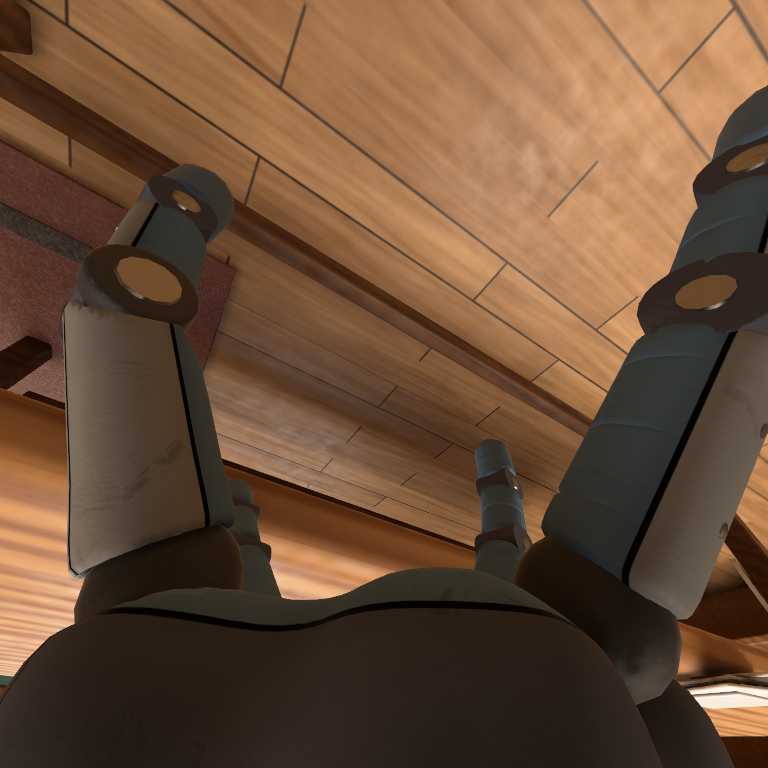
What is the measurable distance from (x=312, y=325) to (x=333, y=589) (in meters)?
0.843

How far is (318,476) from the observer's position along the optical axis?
152.6 cm

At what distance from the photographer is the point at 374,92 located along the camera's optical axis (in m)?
0.635

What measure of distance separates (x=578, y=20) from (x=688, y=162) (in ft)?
1.230

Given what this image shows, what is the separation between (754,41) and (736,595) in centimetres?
309.4

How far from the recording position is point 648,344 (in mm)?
52

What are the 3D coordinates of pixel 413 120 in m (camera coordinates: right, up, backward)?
(0.061, 0.546, -0.661)

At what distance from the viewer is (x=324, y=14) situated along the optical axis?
57.1 cm

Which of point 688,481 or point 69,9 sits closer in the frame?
point 688,481

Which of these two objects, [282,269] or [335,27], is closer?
[335,27]

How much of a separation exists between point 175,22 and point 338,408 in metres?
1.010

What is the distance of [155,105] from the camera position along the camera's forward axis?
2.172ft

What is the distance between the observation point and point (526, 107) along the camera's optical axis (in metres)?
0.641

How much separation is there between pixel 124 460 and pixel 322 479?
5.207 feet

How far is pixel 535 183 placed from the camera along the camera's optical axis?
0.724m

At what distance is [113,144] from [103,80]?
29.1 cm

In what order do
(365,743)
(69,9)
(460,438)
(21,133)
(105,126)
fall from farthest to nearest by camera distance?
(460,438) → (21,133) → (69,9) → (105,126) → (365,743)

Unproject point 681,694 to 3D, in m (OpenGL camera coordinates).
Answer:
(0.041, -0.042, -0.044)

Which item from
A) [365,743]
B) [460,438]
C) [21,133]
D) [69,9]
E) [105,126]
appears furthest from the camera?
[460,438]

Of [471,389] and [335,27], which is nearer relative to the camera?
[335,27]

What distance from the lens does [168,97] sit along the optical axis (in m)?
0.653

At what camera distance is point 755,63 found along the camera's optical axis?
1.931 ft

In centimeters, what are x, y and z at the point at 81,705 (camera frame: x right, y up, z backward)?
(-2.5, -2.7, -2.7)
